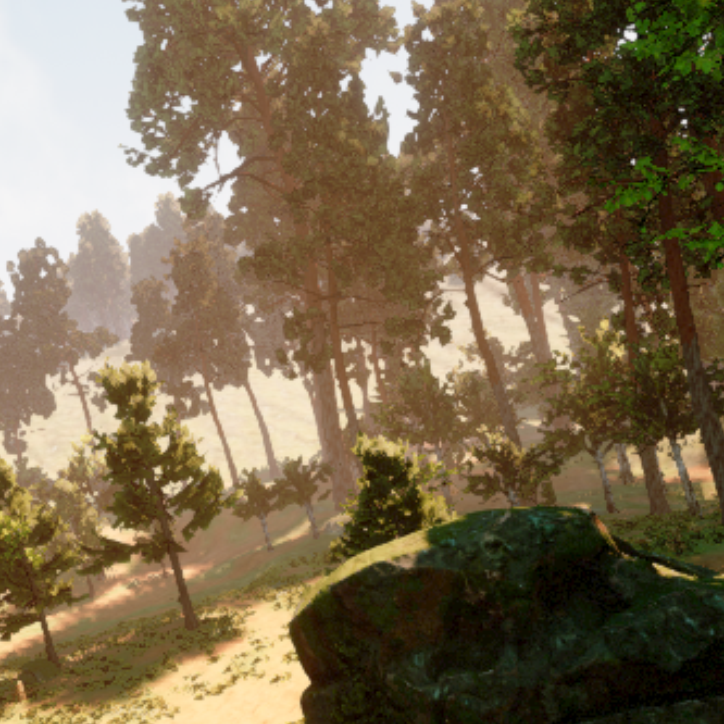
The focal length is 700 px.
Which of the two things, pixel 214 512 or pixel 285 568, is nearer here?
pixel 214 512

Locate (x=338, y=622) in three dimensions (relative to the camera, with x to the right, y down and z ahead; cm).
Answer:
(-43, 431, 1120)

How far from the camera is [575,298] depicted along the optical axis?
8599cm

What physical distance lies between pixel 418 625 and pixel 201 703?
43.1 ft

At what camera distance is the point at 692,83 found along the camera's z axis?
22944 millimetres

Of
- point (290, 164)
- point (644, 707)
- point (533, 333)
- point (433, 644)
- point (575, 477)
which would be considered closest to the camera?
point (644, 707)

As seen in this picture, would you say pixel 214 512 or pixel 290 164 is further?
pixel 290 164

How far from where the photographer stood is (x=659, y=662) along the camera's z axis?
31.2ft

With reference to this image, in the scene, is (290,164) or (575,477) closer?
(290,164)

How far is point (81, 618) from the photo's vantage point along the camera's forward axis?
39.2 meters

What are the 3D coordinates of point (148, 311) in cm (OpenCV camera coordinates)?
(-2333, -535, 7347)

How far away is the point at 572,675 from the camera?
31.4 feet

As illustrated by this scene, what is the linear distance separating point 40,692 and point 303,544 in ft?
67.1

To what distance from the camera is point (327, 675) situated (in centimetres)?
1231

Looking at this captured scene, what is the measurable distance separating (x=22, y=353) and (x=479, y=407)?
5079 centimetres

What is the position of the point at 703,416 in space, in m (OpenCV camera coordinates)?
(10.89, 1.96, 25.14)

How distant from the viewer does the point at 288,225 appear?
201ft

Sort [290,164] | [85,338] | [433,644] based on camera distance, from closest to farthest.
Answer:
[433,644] < [290,164] < [85,338]

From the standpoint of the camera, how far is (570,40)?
24575mm

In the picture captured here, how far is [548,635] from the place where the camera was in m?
9.95

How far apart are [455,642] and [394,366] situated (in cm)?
4751

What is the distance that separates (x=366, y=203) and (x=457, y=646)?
115 feet

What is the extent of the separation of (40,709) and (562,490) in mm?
34096
